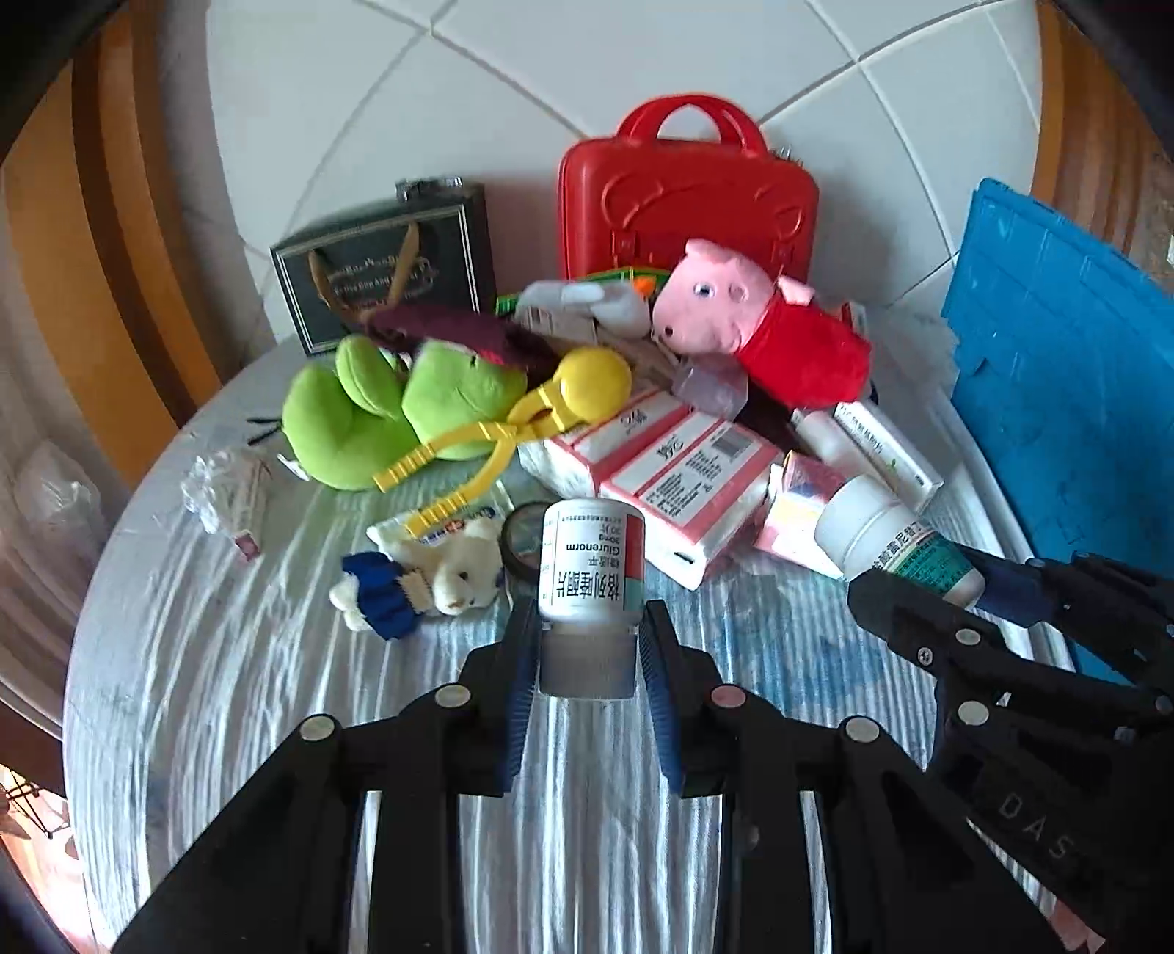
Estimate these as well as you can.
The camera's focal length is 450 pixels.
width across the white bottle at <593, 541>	2.6 cm
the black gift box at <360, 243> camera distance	41.8 cm
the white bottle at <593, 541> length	4.9 cm
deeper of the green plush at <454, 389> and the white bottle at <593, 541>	the green plush
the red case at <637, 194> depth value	37.4 cm
